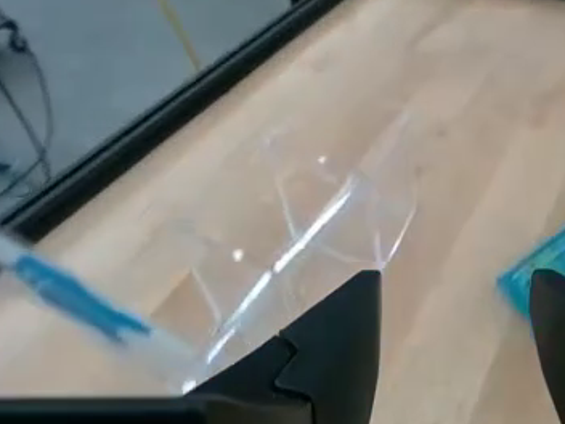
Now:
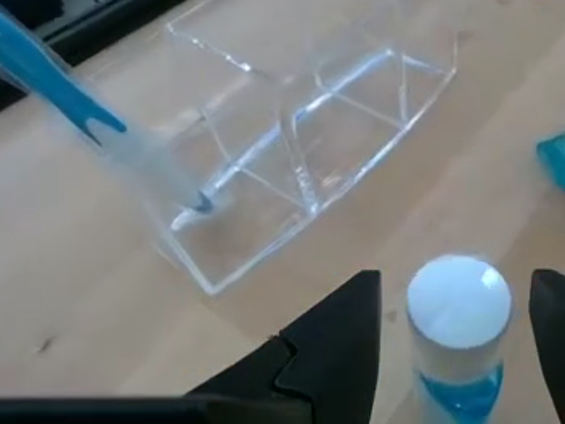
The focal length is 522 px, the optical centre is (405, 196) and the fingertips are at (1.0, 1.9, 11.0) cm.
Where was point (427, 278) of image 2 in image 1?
out of view
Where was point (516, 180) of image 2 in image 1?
[482, 311]
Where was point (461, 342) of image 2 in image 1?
out of view
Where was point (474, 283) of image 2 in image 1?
out of view
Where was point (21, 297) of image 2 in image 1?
out of view
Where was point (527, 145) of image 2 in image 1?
[486, 276]
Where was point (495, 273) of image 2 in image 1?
out of view
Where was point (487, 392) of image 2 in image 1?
out of view
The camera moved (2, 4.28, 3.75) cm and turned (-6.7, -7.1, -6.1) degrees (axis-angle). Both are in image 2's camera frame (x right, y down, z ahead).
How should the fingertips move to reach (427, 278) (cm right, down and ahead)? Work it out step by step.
Same point in image 1: out of view, so can't triangulate
Estimated depth ≈ 11.1 cm
Right of the camera = (x − centre x) × depth / focal length = (427 − 405) × 11.1 / 522 = 0.5 cm
Down from the camera = (y − centre y) × depth / focal length = (278 − 196) × 11.1 / 522 = 1.7 cm
From the fingertips = (right, down, depth) − fingertips = (0.5, 1.7, 11.1) − (1.0, 1.9, 11.0) = (-0.5, -0.2, 0.1) cm
Would closing now pinch that exact spot? yes
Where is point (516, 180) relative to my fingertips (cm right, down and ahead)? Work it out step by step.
Same point in image 1: (482, 311)
Lens distortion: small
Without the rotation = (482, 311) rotated by (6.7, 7.1, 6.1) degrees = (538, 261)
Disparity in y = 261 − 180 = 81 px
Pixels from centre = 261 − 196 = 65 px
Depth = (focal length × move down − pixels from centre × move ahead) / disparity = (522 × 4.28 − 65 × 3.75) / 81 = (2234.16 − 243.75) / 81 = 1990.41 / 81 = 24.6 cm
Right of the camera = (x − centre x) × depth / focal length = (516 − 405) × 24.6 / 522 = 5.2 cm
Down from the camera = (y − centre y) × depth / focal length = (180 − 196) × 24.6 / 522 = -0.8 cm
From the fingertips = (right, down, depth) − fingertips = (5.2, -0.8, 24.6) − (1.0, 1.9, 11.0) = (4.2, -2.7, 13.6) cm
Would closing now pinch that exact spot? no
